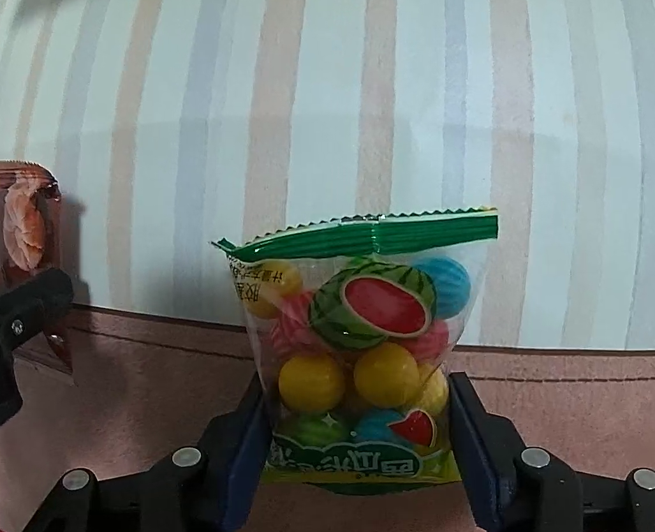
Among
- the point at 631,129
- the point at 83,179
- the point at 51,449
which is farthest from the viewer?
the point at 51,449

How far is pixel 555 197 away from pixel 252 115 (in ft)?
0.28

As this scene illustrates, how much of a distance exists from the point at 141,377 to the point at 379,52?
12.9cm

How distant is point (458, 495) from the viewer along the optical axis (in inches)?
4.26

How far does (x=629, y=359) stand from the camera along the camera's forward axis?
92 mm

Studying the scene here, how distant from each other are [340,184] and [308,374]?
49 millimetres

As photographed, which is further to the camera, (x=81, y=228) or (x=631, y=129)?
(x=81, y=228)

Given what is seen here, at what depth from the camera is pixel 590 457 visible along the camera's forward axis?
9.7cm

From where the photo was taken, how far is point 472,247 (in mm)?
86

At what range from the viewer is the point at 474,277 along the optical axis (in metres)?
0.09

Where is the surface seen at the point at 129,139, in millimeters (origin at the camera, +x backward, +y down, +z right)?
(-114, -41, -65)

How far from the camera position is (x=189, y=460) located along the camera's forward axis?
0.07m

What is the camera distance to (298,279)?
0.291 feet

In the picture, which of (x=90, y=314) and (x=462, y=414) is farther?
(x=90, y=314)

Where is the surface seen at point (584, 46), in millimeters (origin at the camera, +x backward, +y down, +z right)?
(-84, -65, 73)

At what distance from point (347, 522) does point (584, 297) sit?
0.11 m

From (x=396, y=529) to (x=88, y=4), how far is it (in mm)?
235

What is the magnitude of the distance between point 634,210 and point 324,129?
0.299 feet

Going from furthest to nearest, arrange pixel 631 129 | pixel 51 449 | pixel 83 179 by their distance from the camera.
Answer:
pixel 51 449 → pixel 83 179 → pixel 631 129

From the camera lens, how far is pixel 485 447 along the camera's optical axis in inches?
2.86

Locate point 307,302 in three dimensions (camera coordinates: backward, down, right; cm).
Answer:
(-8.9, 0.8, -0.5)

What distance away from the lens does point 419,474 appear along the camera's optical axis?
9.0 centimetres

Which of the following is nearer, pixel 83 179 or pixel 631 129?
pixel 631 129
